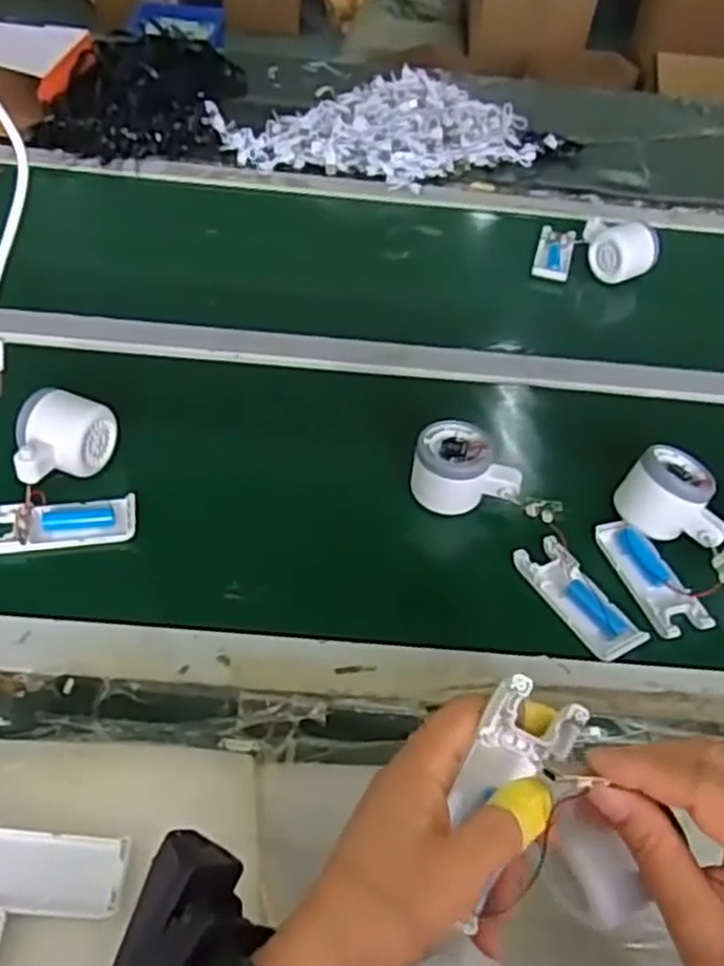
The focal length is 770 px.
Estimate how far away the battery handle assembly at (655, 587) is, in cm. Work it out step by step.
Edge pixels: (612, 522), (699, 631)
Actual size ≈ 10.4 cm
Apparent size = √((699 - 612)² + (631 - 522)²) = 139 px
Depth = focal length × actual size / apparent size = 770 × 10.4 / 139 = 57.6 cm
